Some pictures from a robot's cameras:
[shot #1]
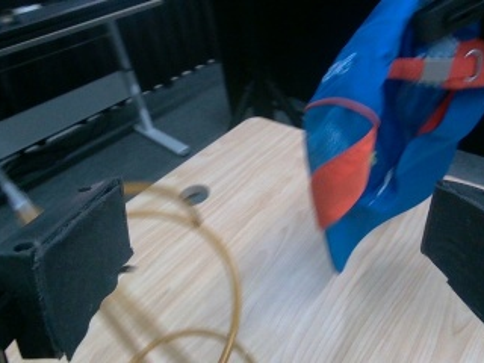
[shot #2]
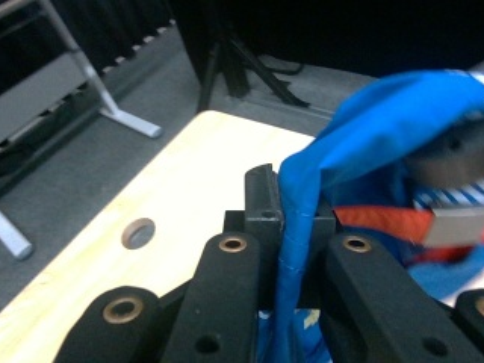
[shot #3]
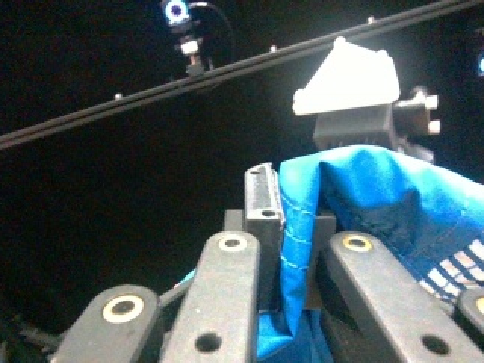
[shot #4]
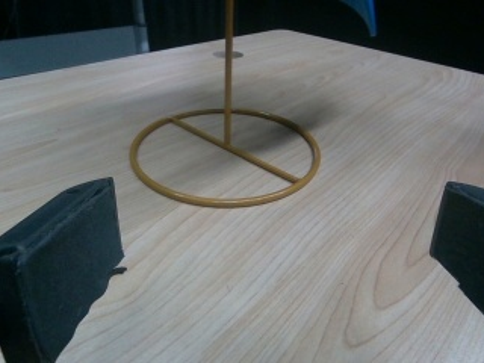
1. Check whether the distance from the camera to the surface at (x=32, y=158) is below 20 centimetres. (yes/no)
No
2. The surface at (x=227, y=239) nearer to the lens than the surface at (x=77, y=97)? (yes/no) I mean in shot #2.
Yes
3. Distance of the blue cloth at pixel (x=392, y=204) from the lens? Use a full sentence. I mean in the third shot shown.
From where the picture was taken, the blue cloth at pixel (x=392, y=204) is about 8.8 centimetres away.
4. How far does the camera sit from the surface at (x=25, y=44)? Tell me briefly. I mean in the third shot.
The surface at (x=25, y=44) is at a depth of 103.7 centimetres.
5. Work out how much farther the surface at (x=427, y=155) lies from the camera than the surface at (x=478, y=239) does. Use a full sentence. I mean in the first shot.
Relative to the camera, the surface at (x=427, y=155) is deeper than the surface at (x=478, y=239) by 20.6 centimetres.
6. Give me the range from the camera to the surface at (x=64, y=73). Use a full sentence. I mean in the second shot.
From the lens, the surface at (x=64, y=73) is about 154.7 centimetres away.
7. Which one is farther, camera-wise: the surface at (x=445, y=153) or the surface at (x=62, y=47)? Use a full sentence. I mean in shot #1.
Ranking the surface at (x=445, y=153) and the surface at (x=62, y=47) by depth, the farther comes out as the surface at (x=62, y=47).
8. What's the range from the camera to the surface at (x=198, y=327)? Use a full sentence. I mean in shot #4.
Seen from the camera, the surface at (x=198, y=327) lies at a depth of 15.2 centimetres.
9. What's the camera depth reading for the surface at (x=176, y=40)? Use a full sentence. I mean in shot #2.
Measured from the camera, the surface at (x=176, y=40) is 229.1 centimetres away.
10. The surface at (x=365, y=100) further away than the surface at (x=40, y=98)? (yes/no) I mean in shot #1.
No
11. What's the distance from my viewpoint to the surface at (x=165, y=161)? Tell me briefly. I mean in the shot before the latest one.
The depth at the surface at (x=165, y=161) is 120.2 centimetres.
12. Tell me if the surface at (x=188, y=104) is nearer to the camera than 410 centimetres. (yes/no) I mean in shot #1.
Yes
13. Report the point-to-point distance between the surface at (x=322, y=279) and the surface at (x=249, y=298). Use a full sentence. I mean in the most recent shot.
The distance separating the surface at (x=322, y=279) and the surface at (x=249, y=298) is roughly 4.2 centimetres.
